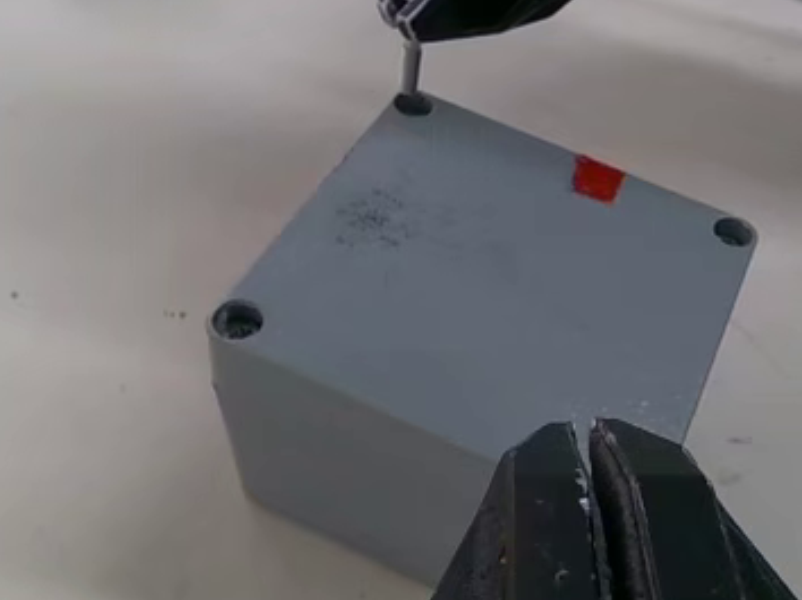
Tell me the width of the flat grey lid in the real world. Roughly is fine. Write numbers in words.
Seven centimetres

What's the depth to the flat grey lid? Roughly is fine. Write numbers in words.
Fifteen centimetres

